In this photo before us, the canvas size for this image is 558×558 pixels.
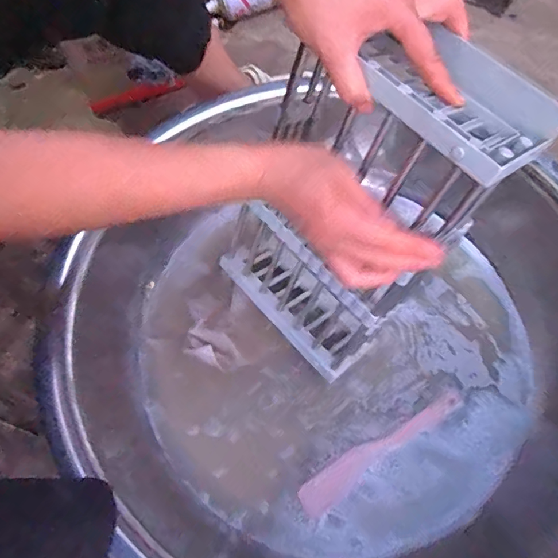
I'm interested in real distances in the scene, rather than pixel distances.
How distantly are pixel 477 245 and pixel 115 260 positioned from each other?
49.4cm

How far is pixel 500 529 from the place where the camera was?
22.26 inches

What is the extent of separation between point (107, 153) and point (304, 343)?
0.310m

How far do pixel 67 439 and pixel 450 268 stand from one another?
50.4 cm

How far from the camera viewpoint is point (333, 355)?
1.792 feet

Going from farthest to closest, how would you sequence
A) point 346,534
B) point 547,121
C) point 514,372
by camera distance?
point 514,372 > point 346,534 > point 547,121

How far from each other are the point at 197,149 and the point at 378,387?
36.3 centimetres

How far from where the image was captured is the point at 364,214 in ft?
1.126

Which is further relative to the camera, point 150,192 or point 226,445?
point 226,445

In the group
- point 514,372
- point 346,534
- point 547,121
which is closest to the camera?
point 547,121

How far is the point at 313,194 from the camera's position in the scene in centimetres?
34.8

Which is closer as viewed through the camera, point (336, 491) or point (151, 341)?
point (336, 491)

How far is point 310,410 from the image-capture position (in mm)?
548

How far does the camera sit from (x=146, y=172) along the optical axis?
34.6 centimetres

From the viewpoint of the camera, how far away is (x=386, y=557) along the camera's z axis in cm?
48.6

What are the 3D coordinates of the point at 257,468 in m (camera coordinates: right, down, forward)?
(-0.025, 0.218, 0.525)

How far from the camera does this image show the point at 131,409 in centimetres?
53.1

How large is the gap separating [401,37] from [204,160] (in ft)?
0.550

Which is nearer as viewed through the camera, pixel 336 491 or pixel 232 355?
pixel 336 491

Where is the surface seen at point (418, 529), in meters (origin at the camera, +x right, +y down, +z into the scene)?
(0.152, 0.273, 0.497)

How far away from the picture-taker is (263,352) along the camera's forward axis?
0.577m

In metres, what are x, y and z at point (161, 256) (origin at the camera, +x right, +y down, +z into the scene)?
(-0.161, -0.031, 0.623)

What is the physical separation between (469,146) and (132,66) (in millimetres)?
601
